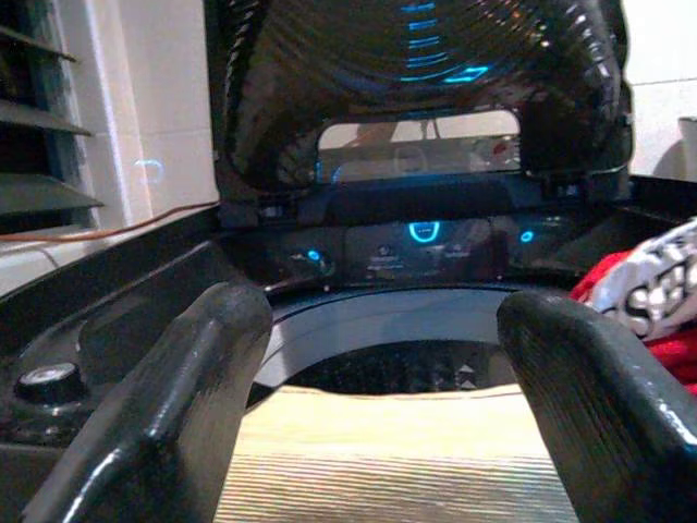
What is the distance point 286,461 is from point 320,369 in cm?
48.8

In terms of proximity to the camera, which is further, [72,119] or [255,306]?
[72,119]

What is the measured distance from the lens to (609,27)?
1.550 ft

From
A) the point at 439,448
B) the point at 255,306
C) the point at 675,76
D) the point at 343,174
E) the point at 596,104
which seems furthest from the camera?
the point at 675,76

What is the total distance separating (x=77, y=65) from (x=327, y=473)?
1180mm

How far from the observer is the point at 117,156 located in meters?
1.049

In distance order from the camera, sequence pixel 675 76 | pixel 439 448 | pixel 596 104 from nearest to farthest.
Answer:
pixel 439 448
pixel 596 104
pixel 675 76

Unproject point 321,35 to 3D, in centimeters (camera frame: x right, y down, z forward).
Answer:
(-3.2, -26.2, 50.3)

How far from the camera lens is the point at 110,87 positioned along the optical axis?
1.036 meters

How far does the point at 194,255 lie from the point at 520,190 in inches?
16.48

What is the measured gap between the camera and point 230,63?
1.764ft

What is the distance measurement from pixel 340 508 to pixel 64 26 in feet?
4.041

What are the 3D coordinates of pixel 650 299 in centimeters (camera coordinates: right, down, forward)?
(18.4, 2.1, 26.8)

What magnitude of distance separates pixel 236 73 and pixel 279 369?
0.391 metres

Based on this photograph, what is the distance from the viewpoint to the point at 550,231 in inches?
23.06

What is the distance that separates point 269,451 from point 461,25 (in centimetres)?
48.1

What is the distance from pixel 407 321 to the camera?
68.5 cm

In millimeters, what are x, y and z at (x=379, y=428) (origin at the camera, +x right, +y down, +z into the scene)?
(13, 73, 194)

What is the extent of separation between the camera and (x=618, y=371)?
0.065 meters

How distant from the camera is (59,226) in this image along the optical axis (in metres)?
1.000

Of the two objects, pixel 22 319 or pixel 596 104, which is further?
pixel 596 104

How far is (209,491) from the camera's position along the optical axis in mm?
70

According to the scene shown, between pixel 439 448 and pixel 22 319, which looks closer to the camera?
pixel 439 448
